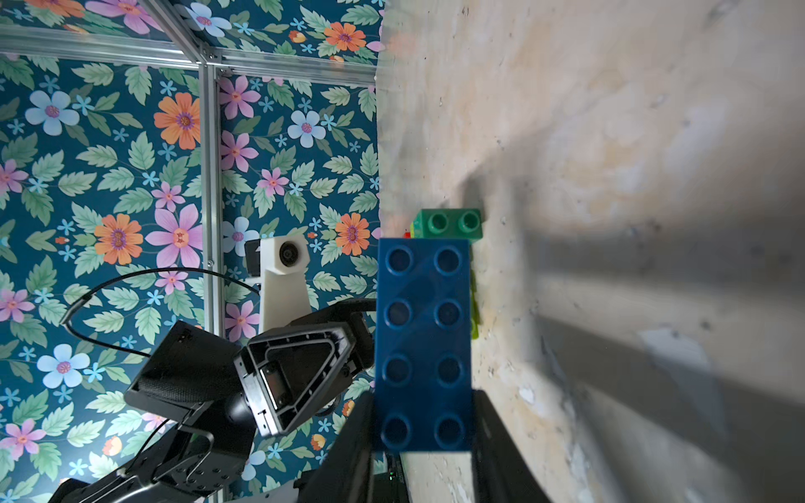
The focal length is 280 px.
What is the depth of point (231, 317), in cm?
65.6
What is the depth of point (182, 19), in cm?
55.8
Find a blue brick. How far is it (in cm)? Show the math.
Position in the image: (423, 386)
Edges: (375, 344), (470, 344)
Size in the image = 470 - 375 = 95 px
Actual size: about 2.9 cm
Depth = focal length * actual size / size in the image = 280 * 2.9 / 95 = 8.5 cm
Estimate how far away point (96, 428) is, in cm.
59.4
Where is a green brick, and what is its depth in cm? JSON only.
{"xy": [448, 224], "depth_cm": 13.9}
